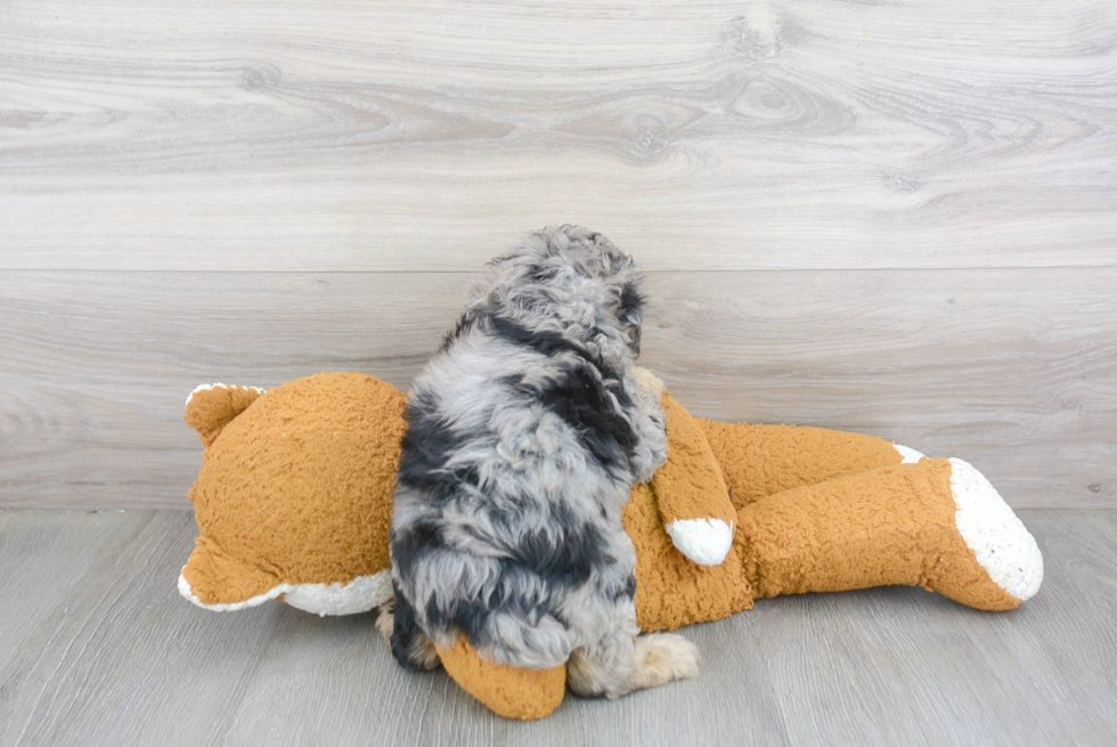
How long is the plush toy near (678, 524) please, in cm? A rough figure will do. 63 centimetres
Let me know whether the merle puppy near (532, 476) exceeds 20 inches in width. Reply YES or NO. NO
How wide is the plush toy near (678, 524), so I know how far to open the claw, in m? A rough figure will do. 0.26 metres
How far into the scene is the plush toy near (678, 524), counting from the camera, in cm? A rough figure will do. 66 centimetres
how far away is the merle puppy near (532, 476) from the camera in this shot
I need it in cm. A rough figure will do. 57 centimetres
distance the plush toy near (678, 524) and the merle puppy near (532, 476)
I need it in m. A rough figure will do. 0.14 metres
